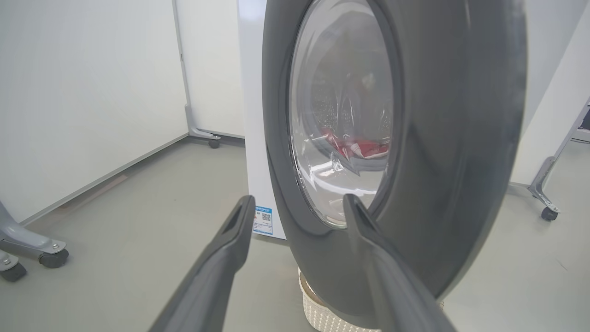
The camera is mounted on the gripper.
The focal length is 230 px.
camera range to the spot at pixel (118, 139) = 87.6 centimeters
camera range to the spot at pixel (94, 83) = 74.0 centimeters
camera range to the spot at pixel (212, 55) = 102.9 centimeters
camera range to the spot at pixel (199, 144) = 130.7 centimeters
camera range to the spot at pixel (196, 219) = 77.5 centimeters
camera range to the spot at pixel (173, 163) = 109.7 centimeters
